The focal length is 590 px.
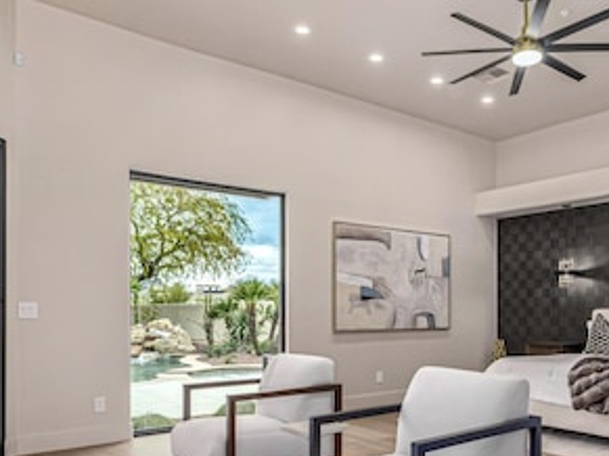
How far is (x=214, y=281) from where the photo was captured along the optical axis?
6045mm

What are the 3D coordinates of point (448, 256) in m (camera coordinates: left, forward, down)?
(-1.93, 7.59, 0.38)

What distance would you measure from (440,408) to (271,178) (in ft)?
13.5

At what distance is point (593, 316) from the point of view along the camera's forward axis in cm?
648

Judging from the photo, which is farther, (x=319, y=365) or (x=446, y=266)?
(x=446, y=266)

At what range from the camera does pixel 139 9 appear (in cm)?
535

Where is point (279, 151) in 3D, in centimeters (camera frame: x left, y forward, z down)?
(20, 642, -75)

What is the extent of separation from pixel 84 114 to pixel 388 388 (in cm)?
417

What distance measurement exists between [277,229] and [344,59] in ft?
5.94

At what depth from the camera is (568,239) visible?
711 centimetres

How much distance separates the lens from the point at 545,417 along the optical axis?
4795mm

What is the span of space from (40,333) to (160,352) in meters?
1.03

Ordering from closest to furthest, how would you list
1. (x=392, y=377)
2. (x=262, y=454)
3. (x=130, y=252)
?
(x=262, y=454)
(x=130, y=252)
(x=392, y=377)

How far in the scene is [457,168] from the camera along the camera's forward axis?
311 inches

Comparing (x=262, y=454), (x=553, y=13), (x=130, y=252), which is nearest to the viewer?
(x=262, y=454)

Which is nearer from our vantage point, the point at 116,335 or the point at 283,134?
the point at 116,335

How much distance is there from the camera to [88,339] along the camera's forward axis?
5237 millimetres

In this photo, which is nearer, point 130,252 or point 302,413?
point 302,413

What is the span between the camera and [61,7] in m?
5.46

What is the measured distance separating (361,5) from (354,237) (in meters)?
2.59

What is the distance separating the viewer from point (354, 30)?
537 centimetres

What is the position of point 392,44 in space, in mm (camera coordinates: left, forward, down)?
(-849, 5593, -1639)

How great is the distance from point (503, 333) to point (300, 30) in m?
4.90
